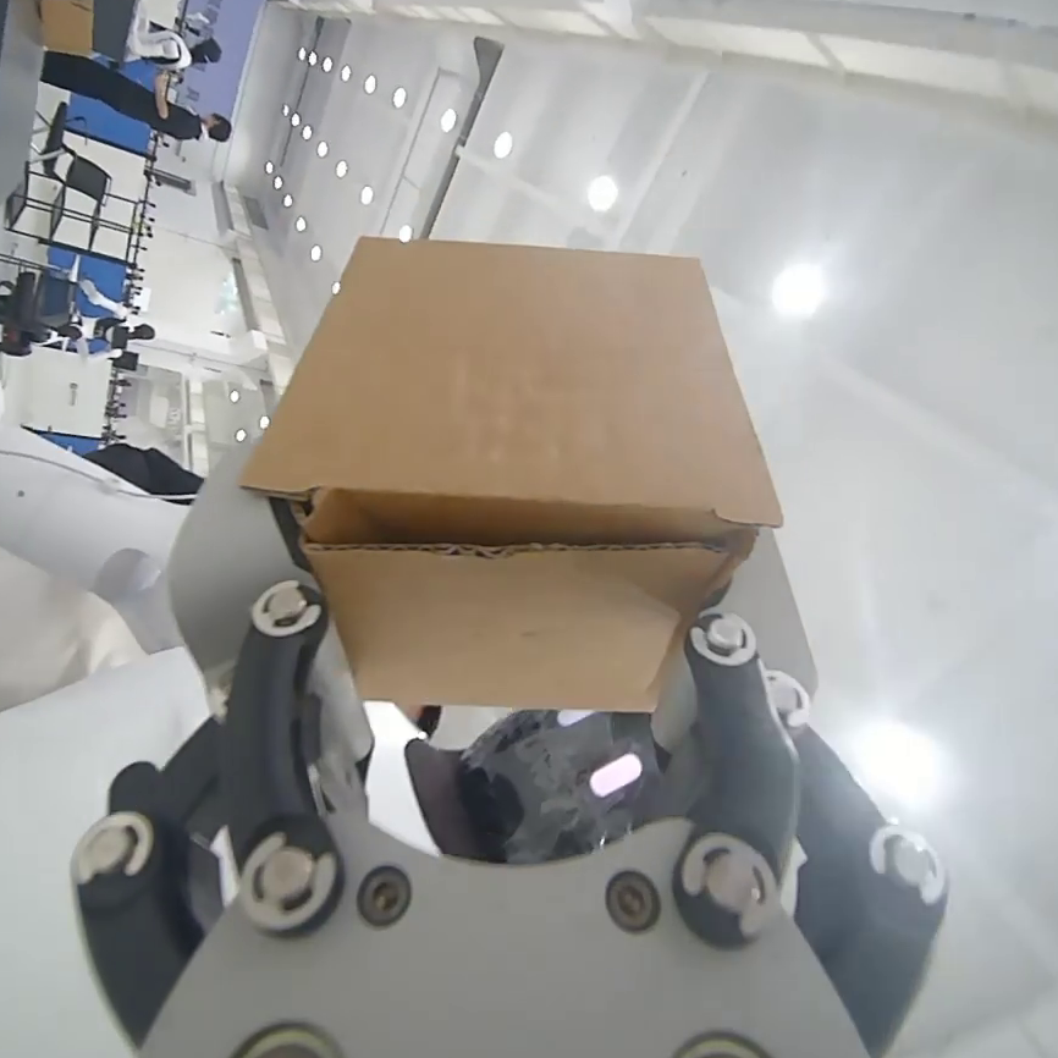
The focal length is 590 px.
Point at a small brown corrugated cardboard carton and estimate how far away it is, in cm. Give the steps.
Location: (518, 457)
Endpoints: (247, 465), (773, 488)
Size in pixels = sqrt((773 - 247)^2 + (488 - 465)^2) = 527 px
Real size: about 8.5 cm
Distance = focal length * real size / size in pixels = 590 * 8.5 / 527 = 9.5 cm
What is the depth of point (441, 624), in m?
0.111
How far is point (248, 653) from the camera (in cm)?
8.2
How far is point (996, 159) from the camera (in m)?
3.945
